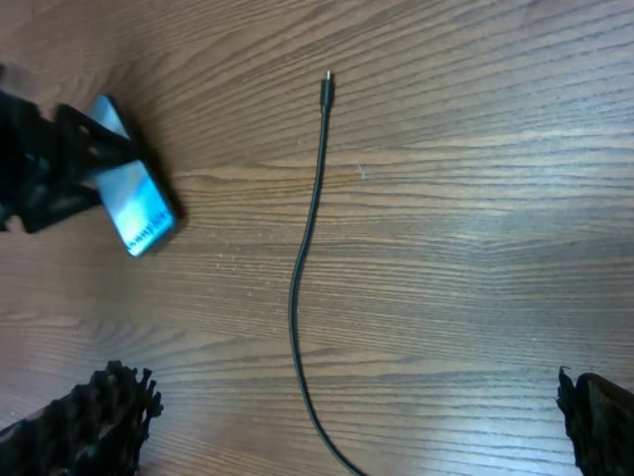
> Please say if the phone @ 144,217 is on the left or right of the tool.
left
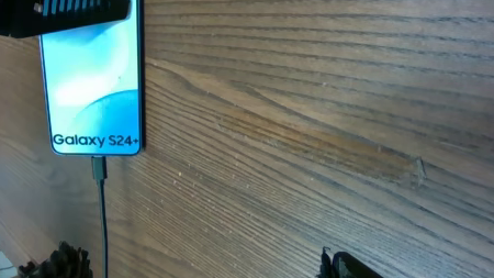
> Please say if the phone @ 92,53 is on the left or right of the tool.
left
